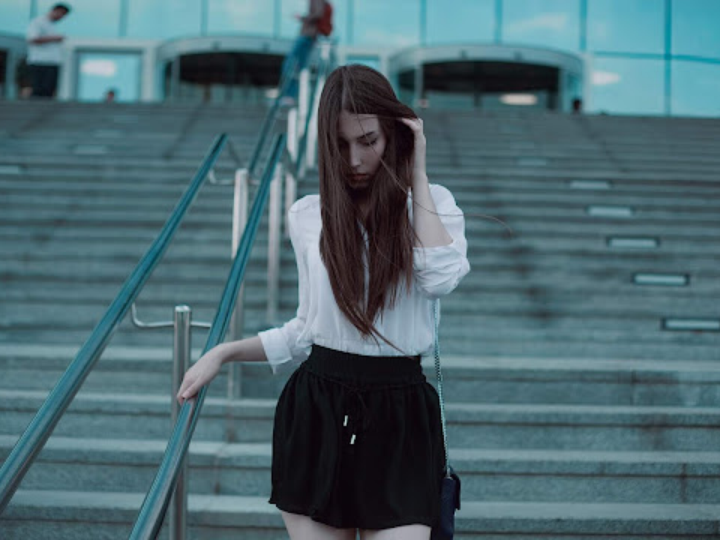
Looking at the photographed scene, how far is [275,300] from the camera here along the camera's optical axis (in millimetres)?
4464

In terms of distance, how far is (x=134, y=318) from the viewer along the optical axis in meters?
2.47

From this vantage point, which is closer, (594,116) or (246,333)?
(246,333)

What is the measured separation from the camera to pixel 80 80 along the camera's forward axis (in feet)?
54.9

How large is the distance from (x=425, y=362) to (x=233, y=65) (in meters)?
14.7

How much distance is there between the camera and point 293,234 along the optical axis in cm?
176

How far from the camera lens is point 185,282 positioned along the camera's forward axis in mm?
5120

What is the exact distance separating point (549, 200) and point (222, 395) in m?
3.47

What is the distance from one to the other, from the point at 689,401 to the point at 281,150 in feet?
7.38

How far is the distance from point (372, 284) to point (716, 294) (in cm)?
394

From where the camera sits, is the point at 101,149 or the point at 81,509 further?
the point at 101,149

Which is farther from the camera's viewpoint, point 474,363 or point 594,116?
point 594,116

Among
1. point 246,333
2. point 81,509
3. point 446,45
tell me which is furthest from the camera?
point 446,45

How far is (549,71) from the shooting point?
674 inches

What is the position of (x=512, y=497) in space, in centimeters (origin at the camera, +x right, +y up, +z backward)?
(56, -84, -321)

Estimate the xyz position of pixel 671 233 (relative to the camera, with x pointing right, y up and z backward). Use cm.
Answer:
(207, 24, -580)

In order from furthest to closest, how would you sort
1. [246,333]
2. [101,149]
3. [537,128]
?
[537,128]
[101,149]
[246,333]

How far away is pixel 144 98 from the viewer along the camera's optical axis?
1689cm

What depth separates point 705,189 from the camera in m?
6.70

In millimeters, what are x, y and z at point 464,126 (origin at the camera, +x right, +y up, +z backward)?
(1072, 1473, -8977)

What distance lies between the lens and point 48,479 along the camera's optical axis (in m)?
3.21

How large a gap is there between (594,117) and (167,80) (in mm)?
10092

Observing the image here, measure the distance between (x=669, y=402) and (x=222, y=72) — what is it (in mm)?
15314
